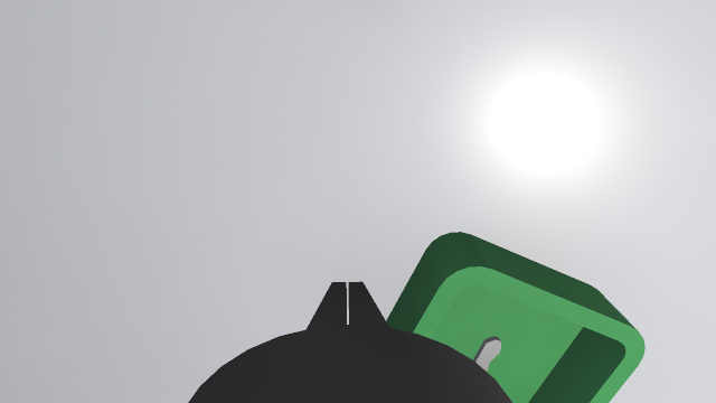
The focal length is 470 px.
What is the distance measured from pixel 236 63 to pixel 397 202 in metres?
0.078

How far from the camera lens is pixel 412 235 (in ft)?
0.619

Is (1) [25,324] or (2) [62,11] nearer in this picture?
(2) [62,11]

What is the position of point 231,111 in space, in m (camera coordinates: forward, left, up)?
(0.169, 0.046, 0.033)

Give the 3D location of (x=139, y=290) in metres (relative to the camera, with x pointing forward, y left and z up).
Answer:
(0.194, 0.091, -0.037)

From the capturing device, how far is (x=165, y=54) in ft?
0.531

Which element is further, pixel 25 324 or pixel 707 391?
pixel 707 391

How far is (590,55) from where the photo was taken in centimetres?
16.6

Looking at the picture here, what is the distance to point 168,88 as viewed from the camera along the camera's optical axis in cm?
16.6

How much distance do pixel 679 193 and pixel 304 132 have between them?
15.0 centimetres

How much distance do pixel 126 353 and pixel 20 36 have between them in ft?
0.431

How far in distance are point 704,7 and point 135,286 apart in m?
0.237

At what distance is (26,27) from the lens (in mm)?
157

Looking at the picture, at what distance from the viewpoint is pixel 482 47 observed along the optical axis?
164mm

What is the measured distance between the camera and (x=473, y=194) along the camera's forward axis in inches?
7.22

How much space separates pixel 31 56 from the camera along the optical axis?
16.1 centimetres

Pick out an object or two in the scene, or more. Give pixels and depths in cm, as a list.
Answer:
- tray [524, 331]: 20.3 cm

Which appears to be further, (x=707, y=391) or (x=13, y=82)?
(x=707, y=391)
